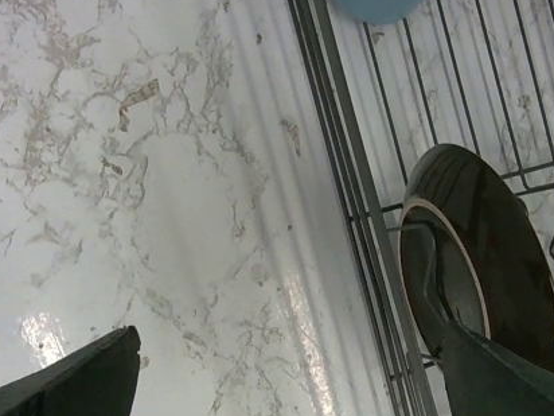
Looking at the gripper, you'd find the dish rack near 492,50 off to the right in this shot.
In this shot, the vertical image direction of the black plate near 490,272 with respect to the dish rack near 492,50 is down.
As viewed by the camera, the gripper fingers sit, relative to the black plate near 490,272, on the left.
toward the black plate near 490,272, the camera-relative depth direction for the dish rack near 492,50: closer
